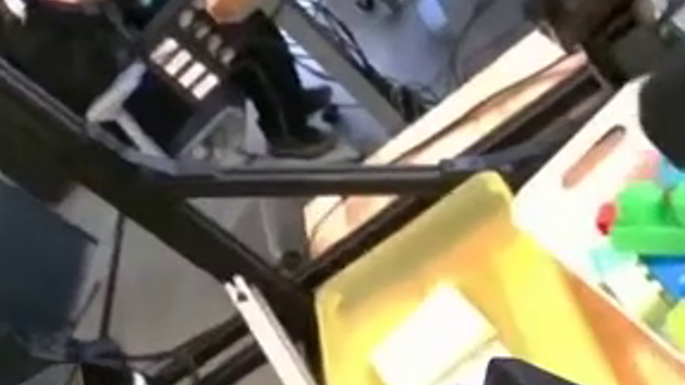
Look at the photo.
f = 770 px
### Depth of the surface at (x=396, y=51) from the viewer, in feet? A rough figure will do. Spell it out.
Eight feet

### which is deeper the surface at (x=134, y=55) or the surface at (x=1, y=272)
The surface at (x=1, y=272)

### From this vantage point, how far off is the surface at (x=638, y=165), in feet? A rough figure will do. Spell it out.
Two feet

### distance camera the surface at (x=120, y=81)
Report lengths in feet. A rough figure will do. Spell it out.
Six feet

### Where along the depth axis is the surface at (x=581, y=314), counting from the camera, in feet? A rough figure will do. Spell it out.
Two feet

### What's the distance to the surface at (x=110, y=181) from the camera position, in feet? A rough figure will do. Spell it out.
Two feet

